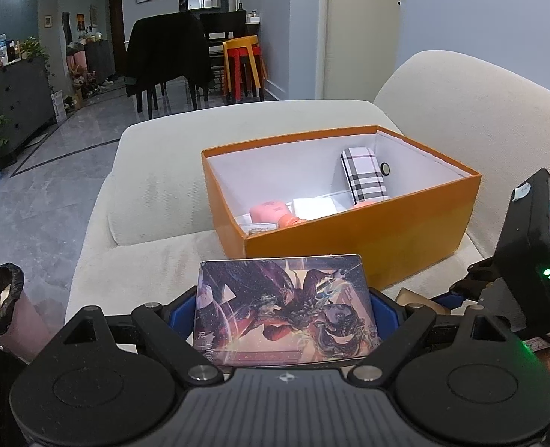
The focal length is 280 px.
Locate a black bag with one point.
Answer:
(3,300)

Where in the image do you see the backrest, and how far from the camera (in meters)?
(473,97), 0.369 meters

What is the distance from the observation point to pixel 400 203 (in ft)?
0.703

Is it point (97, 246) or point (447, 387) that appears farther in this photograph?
point (97, 246)

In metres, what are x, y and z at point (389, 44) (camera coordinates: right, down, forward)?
(0.812, -1.310, 1.617)

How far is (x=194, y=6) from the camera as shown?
3360mm

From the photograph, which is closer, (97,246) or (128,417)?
(128,417)

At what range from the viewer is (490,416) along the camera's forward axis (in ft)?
0.111

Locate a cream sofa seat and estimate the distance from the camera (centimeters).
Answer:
[154, 199], 40.0 centimeters

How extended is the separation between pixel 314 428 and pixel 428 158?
14.74 inches

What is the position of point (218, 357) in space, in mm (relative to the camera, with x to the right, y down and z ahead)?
(-23, 52, 100)

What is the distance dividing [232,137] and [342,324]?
41.9 cm

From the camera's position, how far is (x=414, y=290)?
283 mm

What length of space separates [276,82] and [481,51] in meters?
1.682

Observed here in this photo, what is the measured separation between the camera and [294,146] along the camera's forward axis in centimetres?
37.7

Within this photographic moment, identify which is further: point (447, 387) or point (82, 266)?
point (82, 266)

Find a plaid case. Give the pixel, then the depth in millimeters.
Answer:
(364, 176), 392 millimeters

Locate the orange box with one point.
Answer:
(360, 236)

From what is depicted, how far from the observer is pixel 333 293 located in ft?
0.391

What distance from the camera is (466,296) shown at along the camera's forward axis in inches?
7.38

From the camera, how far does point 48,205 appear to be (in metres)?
1.122

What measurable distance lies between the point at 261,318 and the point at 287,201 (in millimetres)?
317
